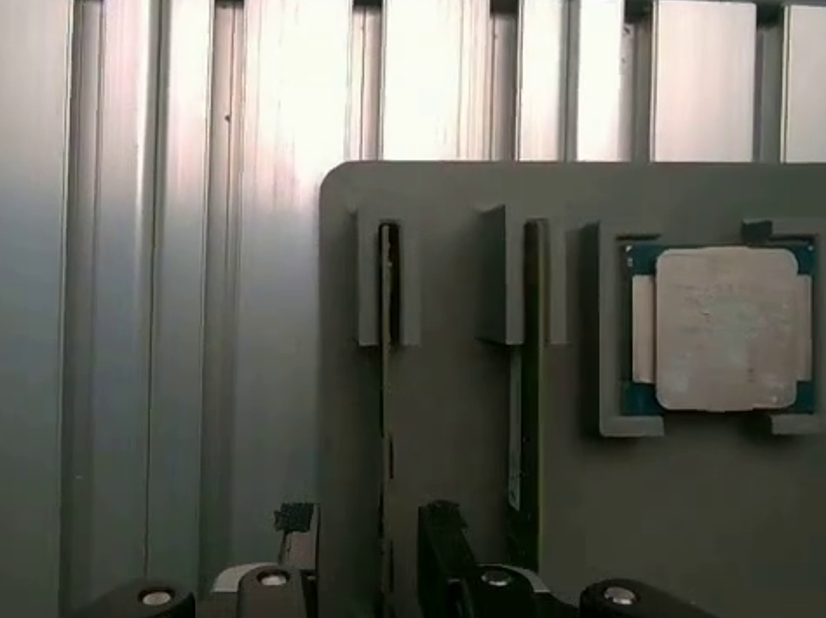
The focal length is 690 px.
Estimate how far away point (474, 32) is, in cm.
19.8
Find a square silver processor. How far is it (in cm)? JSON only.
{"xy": [731, 302], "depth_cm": 17.9}
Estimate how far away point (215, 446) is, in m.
0.193
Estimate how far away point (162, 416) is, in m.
0.193
